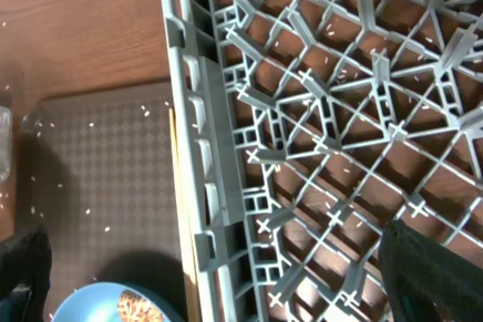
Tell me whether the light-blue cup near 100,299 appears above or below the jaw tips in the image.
below
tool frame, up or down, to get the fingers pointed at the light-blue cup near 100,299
down
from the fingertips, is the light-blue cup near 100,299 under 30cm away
nope
